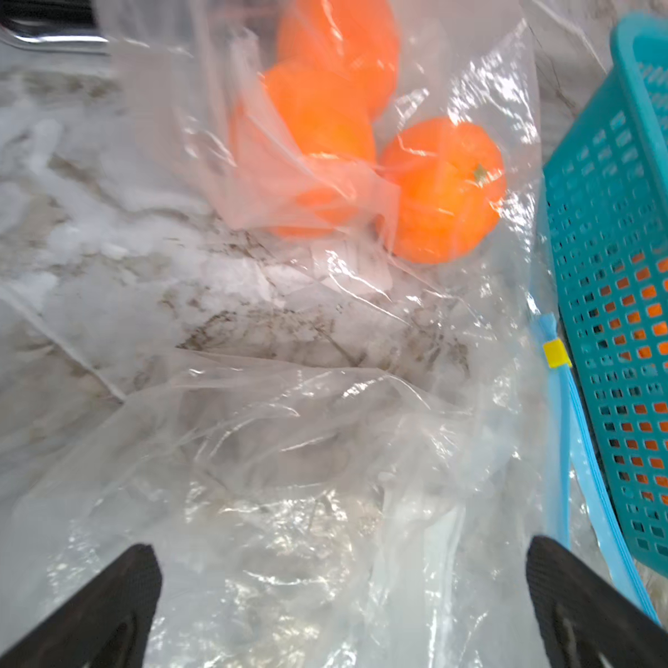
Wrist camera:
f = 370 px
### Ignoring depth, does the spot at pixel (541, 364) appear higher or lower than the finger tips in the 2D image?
Higher.

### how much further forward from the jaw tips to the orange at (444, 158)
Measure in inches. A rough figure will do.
6 in.

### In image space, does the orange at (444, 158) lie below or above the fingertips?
Above.

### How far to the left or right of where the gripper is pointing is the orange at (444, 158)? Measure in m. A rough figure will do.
Right by 0.05 m.

